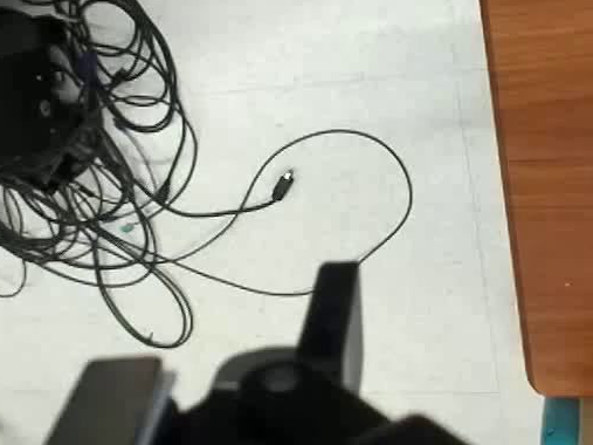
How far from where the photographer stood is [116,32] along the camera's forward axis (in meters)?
1.581

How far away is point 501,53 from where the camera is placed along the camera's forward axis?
560 mm

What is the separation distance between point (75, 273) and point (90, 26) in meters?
0.511

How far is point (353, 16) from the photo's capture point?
4.610 feet

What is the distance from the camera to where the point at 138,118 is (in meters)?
1.636

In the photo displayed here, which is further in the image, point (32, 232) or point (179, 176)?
point (32, 232)

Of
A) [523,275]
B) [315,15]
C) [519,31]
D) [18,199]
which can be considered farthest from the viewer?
[18,199]

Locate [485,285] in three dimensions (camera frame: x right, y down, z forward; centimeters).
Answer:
(33.8, 11.3, 150.6)

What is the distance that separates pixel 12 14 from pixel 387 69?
0.661 meters

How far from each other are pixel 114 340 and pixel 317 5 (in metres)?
0.849

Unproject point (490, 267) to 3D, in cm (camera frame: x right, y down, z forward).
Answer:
(34.2, 8.0, 148.7)

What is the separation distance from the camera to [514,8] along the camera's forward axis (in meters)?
0.544

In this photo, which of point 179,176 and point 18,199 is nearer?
point 179,176

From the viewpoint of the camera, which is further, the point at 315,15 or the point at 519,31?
the point at 315,15

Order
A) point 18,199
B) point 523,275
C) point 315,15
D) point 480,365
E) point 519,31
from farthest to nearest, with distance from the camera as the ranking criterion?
point 18,199 → point 480,365 → point 315,15 → point 523,275 → point 519,31

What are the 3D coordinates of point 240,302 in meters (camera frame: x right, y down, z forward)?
(-0.103, 0.155, 1.719)

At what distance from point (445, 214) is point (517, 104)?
92.2 cm

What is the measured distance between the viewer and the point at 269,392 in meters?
0.113

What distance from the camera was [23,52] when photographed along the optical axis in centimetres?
155.4

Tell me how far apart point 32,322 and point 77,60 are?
0.613 metres

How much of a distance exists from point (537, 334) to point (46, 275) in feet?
4.618

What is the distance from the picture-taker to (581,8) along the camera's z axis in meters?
0.526

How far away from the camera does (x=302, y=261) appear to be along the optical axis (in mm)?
1629
